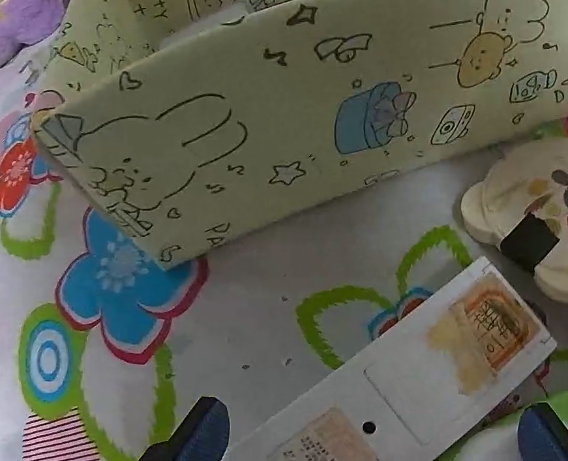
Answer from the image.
what is distance of the spot at column 94, row 422 to the camera
Options: 0.102m | 0.152m
0.152m
Work out how far the spot at column 424, row 59 is from the camera's viewpoint.
Options: 0.107m | 0.861m | 0.215m | 0.430m
0.107m
Is the separation between the spot at column 290, row 415 and the camera under 0.054m?
Options: No | Yes
No
dist the spot at column 94, row 422 to the spot at column 36, row 363?
Options: 0.050m | 0.028m
0.050m
